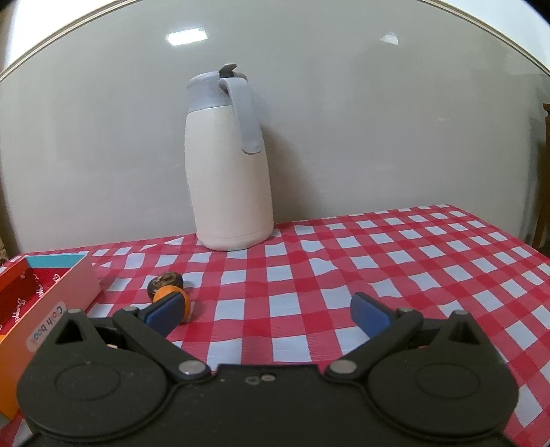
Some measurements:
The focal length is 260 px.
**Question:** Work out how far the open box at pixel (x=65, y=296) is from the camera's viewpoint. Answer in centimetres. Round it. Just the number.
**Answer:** 22

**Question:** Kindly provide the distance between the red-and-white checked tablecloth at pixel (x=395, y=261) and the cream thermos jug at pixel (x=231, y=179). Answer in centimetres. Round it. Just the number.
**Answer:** 25

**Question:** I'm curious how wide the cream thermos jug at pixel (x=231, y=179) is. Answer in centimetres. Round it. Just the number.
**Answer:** 12

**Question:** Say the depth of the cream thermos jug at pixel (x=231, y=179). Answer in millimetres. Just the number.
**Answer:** 343

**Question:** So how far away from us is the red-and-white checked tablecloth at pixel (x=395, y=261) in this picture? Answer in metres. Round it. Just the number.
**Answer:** 0.30

